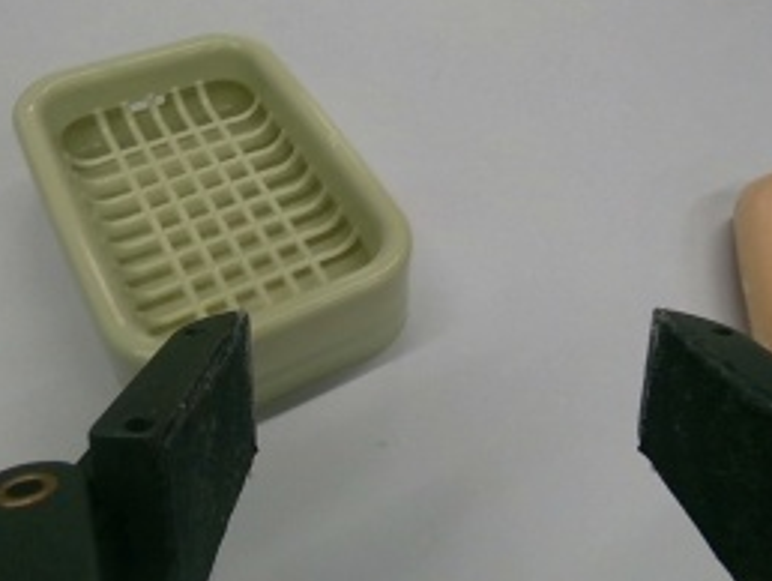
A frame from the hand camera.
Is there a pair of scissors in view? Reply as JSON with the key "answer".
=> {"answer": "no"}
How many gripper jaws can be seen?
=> Two jaws
What gripper opening do I need for the soap dish near (210,205)? (in cm)
=> 8.3
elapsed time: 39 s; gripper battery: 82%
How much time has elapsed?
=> The elapsed time is 39 seconds.
Work out how far the soap dish near (210,205) is from the camera's viewpoint. (in cm)
=> 19.9
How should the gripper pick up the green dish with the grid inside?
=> Grip it gently by opposite outer sides and keep it level as it lifts.
